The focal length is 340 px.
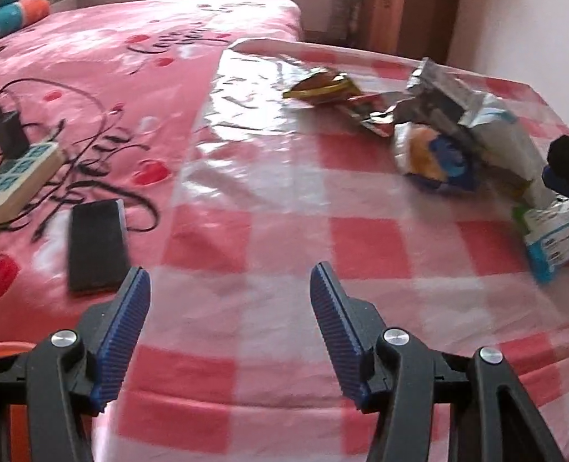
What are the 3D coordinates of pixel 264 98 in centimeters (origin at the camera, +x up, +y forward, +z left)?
(14.9, 36.4, 2.0)

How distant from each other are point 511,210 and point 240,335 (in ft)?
0.89

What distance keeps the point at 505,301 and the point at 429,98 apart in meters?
0.21

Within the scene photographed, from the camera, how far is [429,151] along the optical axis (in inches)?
10.77

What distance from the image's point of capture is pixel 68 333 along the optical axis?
7.0cm

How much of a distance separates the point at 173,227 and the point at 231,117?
153mm

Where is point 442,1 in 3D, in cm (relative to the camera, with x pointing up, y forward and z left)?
(105.5, 125.2, -82.9)

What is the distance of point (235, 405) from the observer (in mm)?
158

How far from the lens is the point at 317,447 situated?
0.480ft

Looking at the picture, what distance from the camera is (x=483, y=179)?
0.996 ft

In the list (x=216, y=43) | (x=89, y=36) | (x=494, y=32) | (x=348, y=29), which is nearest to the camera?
(x=216, y=43)

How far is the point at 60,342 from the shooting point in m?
0.07

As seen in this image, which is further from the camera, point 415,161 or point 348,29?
point 348,29

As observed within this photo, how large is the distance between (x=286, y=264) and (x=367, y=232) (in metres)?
0.07

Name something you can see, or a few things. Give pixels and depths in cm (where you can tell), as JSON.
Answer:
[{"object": "small blue-white carton", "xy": [557, 242]}, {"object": "yellow-green snack wrapper", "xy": [324, 86], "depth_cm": 33.0}, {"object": "pink bed", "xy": [55, 93], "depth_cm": 57.4}, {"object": "bread wrapper", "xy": [435, 161], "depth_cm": 27.1}, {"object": "red-and-white checked tablecloth", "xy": [263, 245], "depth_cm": 22.8}, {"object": "dark phone", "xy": [99, 247], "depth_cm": 31.3}]

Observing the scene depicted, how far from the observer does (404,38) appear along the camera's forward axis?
142.2 centimetres

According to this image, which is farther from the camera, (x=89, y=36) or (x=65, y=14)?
(x=65, y=14)

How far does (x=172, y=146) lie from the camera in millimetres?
455
